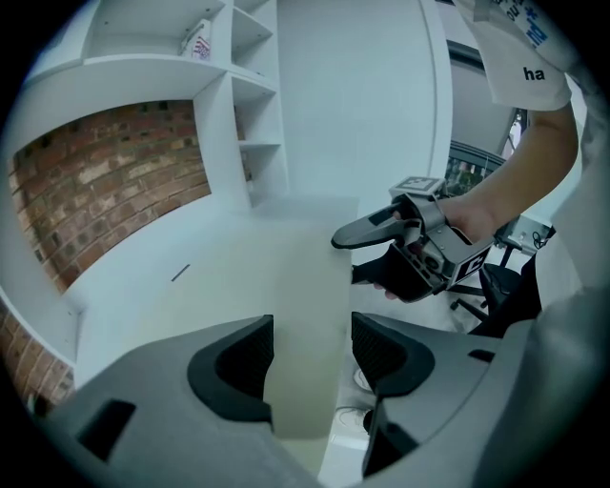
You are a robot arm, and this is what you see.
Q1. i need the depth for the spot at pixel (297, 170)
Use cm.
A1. 70.7 centimeters

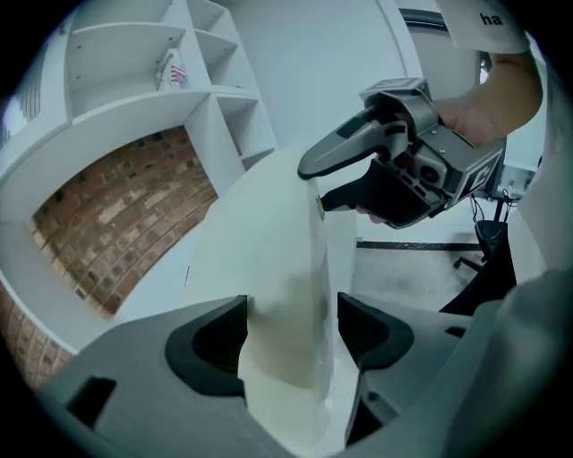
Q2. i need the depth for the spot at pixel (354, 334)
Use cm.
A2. 7.3 centimeters

